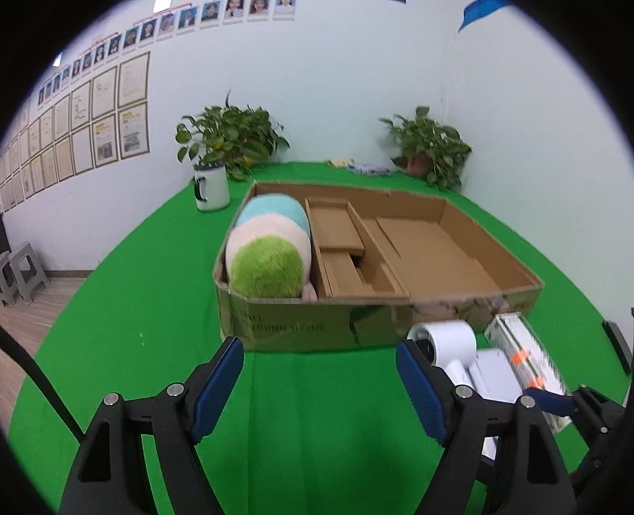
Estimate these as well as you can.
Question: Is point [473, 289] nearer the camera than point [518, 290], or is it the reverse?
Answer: point [518, 290]

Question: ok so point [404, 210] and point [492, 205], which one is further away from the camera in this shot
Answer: point [492, 205]

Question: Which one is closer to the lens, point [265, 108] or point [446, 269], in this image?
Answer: point [446, 269]

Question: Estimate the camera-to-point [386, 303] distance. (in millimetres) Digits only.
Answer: 213

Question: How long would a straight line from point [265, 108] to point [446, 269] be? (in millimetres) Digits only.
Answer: 1218

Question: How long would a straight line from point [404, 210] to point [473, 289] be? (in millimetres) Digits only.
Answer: 266

